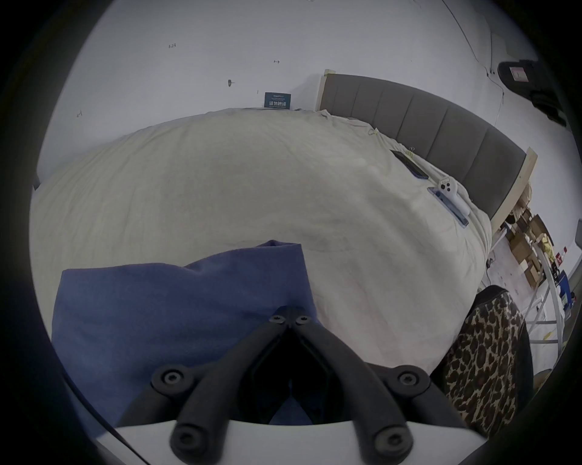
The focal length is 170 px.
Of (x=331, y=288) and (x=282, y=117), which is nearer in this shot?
(x=331, y=288)

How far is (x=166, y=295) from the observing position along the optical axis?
10.4 centimetres

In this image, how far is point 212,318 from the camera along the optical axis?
0.108m

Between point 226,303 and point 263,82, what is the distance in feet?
3.847

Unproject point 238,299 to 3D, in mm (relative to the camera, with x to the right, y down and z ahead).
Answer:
(-39, 50, 118)

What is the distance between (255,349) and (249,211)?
0.541 ft

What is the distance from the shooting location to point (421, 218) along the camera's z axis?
267mm

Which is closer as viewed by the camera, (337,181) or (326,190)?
(326,190)

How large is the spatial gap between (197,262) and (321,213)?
15.9cm

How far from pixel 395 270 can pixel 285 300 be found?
0.467 feet

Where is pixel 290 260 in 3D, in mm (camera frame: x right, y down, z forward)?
(-1, 21, 132)

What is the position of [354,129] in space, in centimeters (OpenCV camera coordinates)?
(27.6, -45.5, 63.2)

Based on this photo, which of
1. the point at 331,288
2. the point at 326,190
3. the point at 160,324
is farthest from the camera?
the point at 326,190

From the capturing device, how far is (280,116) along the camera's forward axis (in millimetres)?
652

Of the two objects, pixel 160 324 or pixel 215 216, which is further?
pixel 215 216

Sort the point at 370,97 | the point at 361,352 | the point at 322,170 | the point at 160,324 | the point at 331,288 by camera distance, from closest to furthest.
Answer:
the point at 160,324 < the point at 361,352 < the point at 331,288 < the point at 322,170 < the point at 370,97

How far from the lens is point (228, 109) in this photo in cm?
76.7

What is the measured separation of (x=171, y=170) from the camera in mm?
247

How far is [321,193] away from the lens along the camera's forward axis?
25.5 centimetres

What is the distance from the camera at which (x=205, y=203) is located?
20.3cm

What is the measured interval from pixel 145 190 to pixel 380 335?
14.24 inches

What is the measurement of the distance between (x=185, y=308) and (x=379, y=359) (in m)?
0.166

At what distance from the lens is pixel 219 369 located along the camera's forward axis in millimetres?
48
